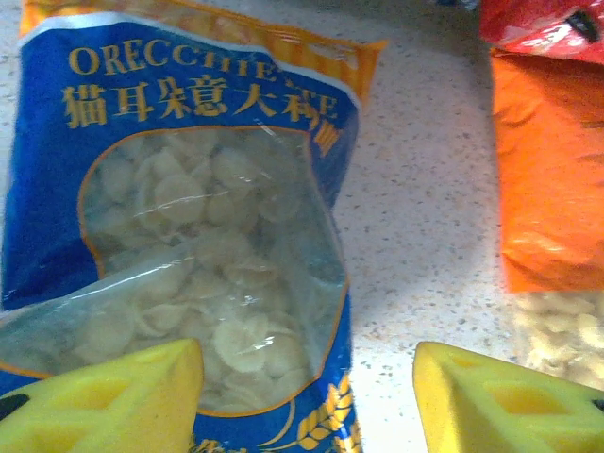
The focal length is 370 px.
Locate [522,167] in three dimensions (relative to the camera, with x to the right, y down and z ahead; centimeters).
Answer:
(13.0, -3.5, 21.5)

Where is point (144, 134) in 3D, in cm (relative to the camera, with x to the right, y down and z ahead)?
(-6.4, -3.7, 14.9)

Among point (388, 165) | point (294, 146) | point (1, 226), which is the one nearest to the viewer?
point (294, 146)

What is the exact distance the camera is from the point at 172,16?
15.5 centimetres

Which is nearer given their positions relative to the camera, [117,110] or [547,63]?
[117,110]

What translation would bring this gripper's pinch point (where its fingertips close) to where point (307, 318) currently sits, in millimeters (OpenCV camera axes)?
(1, 2, 49)

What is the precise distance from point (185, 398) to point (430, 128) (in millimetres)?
215

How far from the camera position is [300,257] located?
0.146 m

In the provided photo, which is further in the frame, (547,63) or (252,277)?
(547,63)

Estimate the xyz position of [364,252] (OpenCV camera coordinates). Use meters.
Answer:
(0.036, 0.015, 0.210)

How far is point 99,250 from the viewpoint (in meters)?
0.153

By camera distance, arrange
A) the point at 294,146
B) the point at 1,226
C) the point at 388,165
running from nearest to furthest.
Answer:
the point at 294,146 → the point at 1,226 → the point at 388,165

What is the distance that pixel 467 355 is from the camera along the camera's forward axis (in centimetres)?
8.0

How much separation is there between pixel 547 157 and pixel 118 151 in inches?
8.72

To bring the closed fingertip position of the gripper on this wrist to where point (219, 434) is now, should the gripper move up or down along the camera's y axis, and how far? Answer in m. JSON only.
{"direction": "down", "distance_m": 0.041}

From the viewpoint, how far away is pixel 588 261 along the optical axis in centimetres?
19.5

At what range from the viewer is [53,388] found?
6.6 cm

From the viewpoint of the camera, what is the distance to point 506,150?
0.225 meters

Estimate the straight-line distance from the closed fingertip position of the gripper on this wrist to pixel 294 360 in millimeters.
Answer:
60

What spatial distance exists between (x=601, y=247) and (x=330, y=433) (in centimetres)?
17.2

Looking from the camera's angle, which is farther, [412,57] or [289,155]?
[412,57]

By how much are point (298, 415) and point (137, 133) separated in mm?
129

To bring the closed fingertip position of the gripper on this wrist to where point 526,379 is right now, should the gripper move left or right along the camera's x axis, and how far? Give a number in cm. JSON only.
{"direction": "right", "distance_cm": 4.1}

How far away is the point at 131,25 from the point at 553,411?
0.175 metres

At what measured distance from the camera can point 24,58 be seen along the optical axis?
14.9cm

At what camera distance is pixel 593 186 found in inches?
7.66

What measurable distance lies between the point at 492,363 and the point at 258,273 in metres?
0.102
